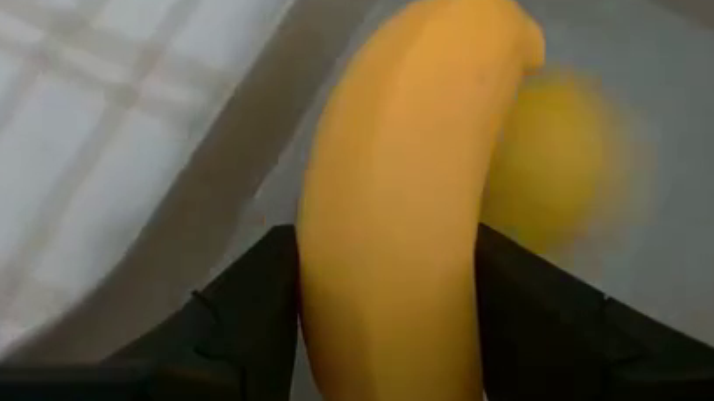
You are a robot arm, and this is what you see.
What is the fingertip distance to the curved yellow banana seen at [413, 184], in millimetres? 22
